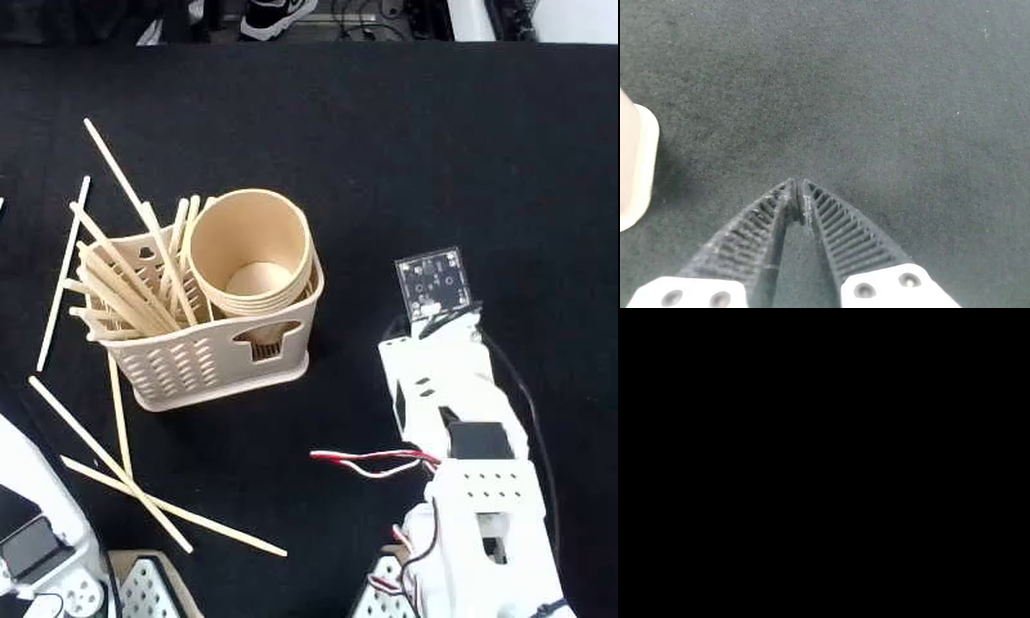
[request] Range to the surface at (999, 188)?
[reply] Around 19.2 centimeters
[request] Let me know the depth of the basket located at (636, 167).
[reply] Around 15.0 centimeters
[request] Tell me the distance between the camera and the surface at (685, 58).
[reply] Around 18.3 centimeters
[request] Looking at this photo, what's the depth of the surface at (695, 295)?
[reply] Around 7.3 centimeters
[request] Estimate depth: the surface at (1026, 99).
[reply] Around 22.2 centimeters
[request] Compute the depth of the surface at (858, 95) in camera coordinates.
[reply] Around 19.6 centimeters
